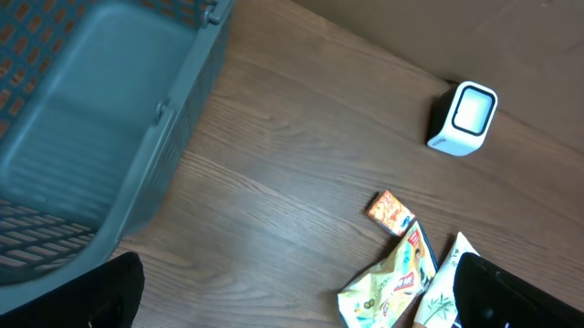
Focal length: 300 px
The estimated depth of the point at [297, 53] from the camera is 58.9 cm.
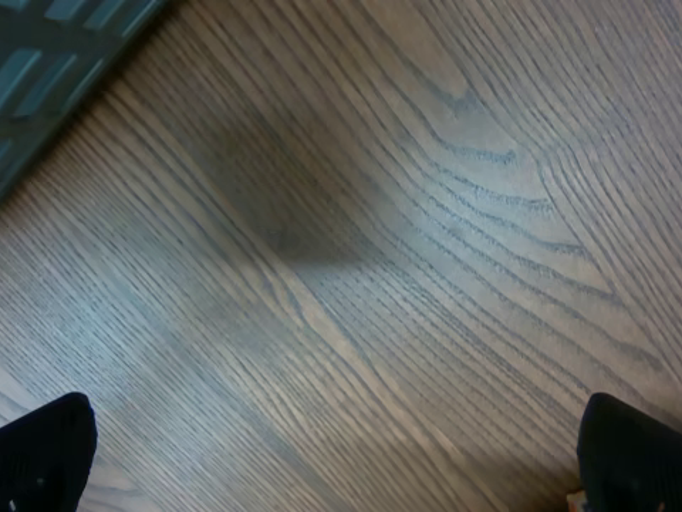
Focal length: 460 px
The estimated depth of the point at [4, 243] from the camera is 23.2 cm.
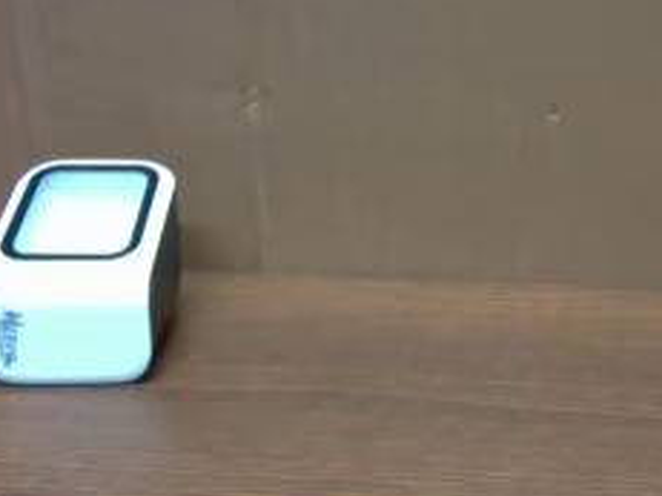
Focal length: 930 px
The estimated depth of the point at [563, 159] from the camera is 58.5 cm.
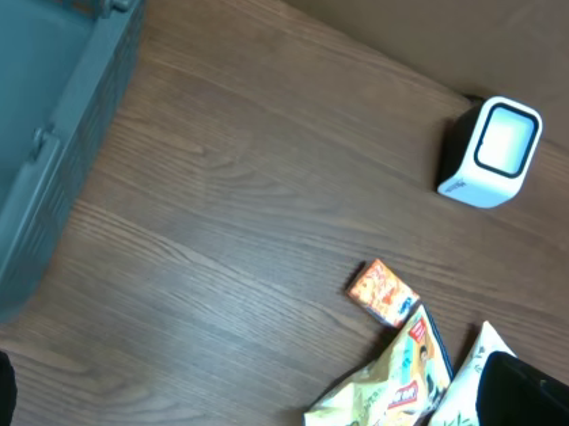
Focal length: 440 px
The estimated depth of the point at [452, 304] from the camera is 60.1 cm.
